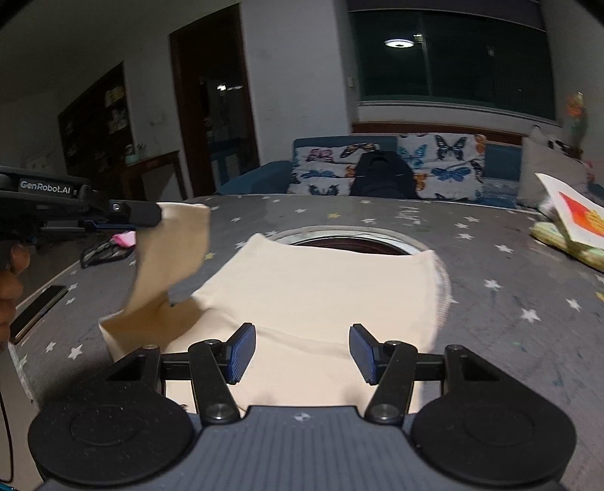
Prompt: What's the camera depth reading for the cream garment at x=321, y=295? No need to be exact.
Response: approx. 12 inches

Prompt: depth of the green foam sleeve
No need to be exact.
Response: green foam sleeve not visible

